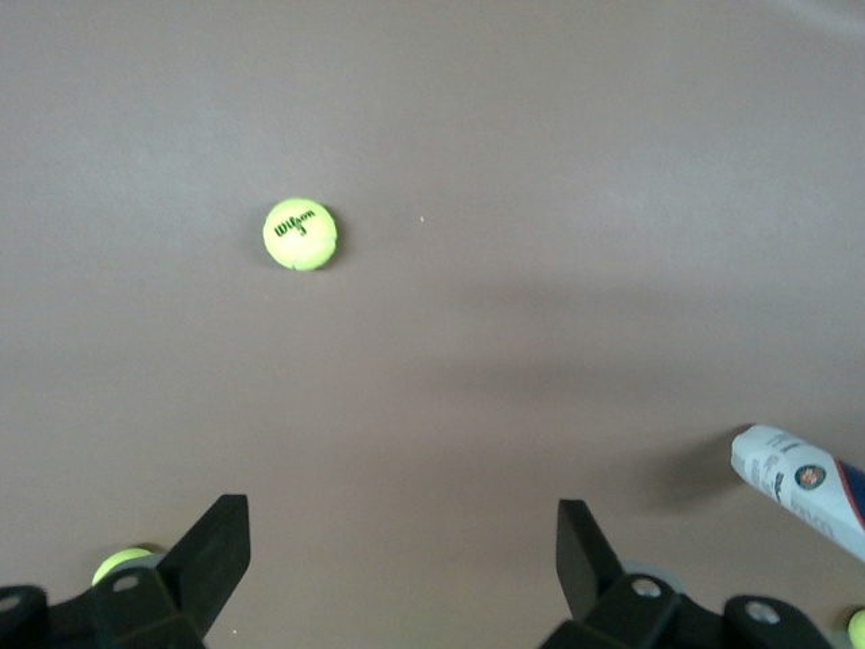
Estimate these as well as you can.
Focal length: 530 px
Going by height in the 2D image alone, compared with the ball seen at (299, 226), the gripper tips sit lower.
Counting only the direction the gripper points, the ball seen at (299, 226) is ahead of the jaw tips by 333 millimetres.
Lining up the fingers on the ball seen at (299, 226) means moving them 117 millimetres to the left and 130 millimetres up.
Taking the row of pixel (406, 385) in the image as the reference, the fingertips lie below it.
